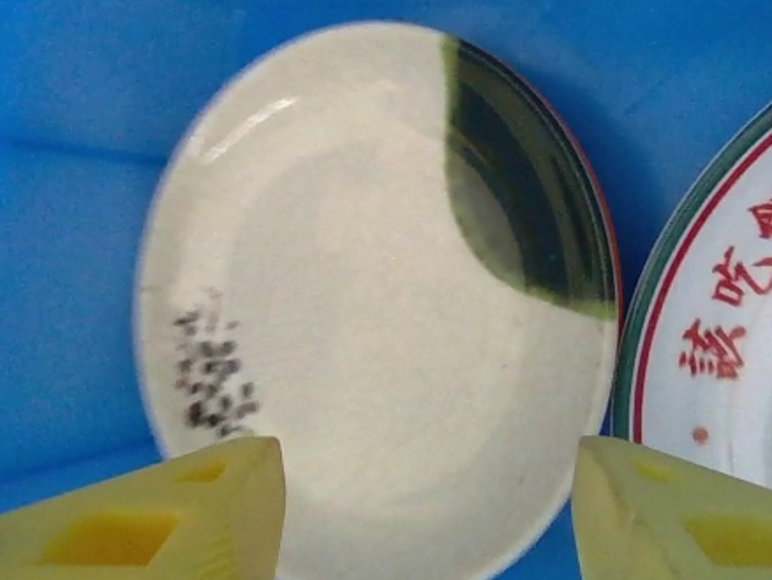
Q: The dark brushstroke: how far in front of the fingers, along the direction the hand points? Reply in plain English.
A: The dark brushstroke lies ahead of the gripper tips, along the gripper axis, by 0.082 m.
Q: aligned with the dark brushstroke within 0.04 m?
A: Yes.
